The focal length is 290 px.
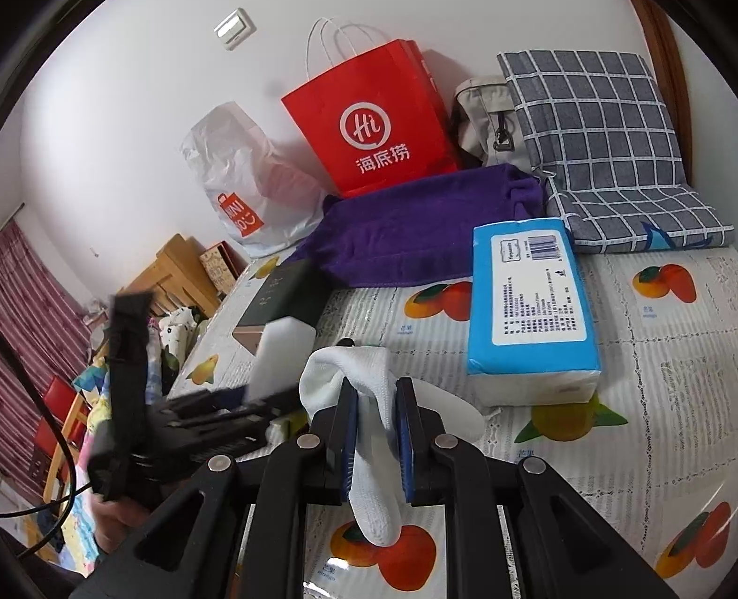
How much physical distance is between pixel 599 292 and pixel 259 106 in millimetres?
707

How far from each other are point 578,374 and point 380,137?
0.427 meters

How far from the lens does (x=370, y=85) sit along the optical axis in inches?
13.73

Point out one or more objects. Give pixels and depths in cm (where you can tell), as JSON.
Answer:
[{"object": "checked cushion", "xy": [601, 148]}, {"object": "blue tissue pack", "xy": [526, 298], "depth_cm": 17.7}, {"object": "white sock", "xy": [372, 415], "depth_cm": 11.1}]

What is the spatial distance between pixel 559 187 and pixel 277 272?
0.383m

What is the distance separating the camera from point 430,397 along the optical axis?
12.6 cm

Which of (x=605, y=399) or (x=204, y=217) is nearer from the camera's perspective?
(x=605, y=399)

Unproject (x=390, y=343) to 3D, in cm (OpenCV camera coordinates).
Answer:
(2.1, 4.4, 28.5)

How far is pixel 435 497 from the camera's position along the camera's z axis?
0.204ft

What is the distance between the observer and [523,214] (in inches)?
10.98

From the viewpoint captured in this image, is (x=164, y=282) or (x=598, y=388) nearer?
(x=598, y=388)

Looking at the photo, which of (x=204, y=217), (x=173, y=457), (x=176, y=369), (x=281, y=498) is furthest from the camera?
(x=176, y=369)

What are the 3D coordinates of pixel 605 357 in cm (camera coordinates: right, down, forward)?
(18.5, 4.3, 16.7)

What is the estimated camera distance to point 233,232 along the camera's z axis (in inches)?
22.38

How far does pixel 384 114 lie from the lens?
38.0cm

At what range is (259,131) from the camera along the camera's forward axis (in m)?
0.439

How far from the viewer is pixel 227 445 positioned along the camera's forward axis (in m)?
0.131

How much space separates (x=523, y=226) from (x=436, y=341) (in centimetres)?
13.4
